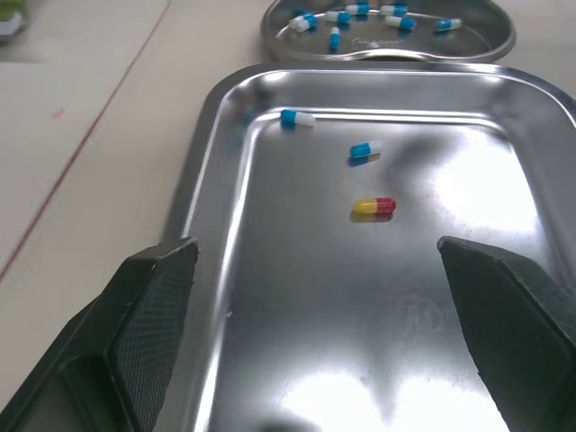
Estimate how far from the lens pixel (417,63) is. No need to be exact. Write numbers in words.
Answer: nine inches
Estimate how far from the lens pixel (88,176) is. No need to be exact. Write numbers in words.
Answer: eight inches
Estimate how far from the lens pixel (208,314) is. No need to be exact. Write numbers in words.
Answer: six inches
